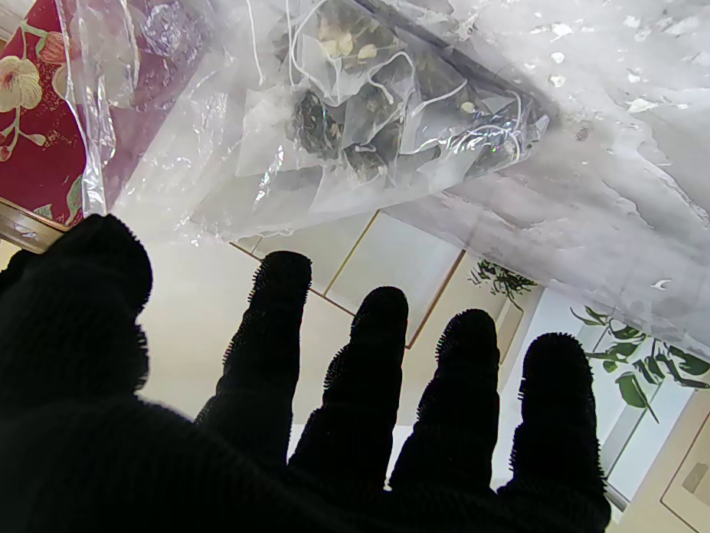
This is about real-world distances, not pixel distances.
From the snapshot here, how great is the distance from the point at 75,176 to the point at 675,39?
1.010ft

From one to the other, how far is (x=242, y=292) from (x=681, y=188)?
446 mm

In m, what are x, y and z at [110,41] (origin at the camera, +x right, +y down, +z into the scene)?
(-0.102, -0.094, 0.170)

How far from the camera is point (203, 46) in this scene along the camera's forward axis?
193 mm

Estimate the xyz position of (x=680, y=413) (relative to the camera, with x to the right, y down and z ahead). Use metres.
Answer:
(0.351, 0.159, 0.465)

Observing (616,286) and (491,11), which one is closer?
(491,11)

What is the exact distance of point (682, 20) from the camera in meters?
0.14

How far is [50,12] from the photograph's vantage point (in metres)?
0.24

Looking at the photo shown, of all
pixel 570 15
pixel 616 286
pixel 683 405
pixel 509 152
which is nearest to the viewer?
pixel 570 15

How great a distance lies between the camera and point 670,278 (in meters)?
0.31

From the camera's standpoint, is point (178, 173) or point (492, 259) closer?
point (178, 173)

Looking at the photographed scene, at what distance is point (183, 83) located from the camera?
0.19m

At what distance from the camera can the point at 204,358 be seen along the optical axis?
514 mm

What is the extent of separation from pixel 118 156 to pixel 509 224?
11.68 inches

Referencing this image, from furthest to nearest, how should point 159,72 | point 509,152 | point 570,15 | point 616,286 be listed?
point 616,286 → point 509,152 → point 159,72 → point 570,15

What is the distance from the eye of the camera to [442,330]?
1.555 feet

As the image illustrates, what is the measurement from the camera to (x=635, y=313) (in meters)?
0.41

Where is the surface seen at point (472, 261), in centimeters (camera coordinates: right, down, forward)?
(13.4, -0.5, 48.8)

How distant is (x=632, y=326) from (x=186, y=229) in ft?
1.47

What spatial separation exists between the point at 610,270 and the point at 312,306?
0.31m

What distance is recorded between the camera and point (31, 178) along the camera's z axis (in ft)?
0.80

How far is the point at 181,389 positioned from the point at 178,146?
402mm

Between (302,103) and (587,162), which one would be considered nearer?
(302,103)
